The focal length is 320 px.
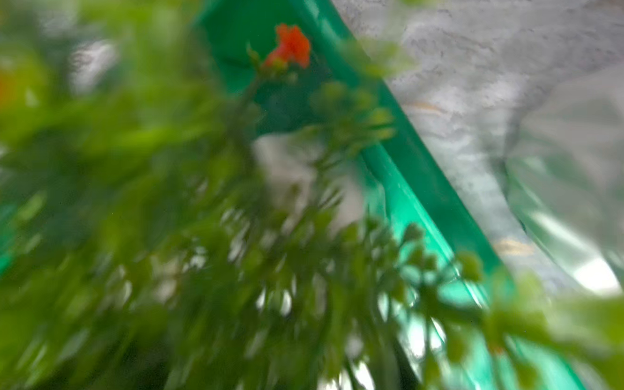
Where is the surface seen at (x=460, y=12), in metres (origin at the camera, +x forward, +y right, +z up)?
(0.137, 0.071, 0.082)

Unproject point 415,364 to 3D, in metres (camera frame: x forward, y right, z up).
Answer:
(0.063, 0.021, -0.031)

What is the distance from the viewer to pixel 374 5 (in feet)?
0.48

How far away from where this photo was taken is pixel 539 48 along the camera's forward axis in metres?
0.13

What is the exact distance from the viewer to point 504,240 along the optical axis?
6.06 inches

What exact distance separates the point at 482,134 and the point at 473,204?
34 millimetres

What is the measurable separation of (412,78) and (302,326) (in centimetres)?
12.9

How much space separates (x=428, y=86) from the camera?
14.8 centimetres

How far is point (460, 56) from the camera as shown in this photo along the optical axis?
0.14 m

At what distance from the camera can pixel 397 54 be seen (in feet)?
0.49

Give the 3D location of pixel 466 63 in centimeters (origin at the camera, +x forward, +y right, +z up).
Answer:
(14.1, 7.5, 6.0)

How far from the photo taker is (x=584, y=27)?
0.411ft

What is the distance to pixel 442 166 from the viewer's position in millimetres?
154

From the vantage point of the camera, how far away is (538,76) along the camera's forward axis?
0.13 metres
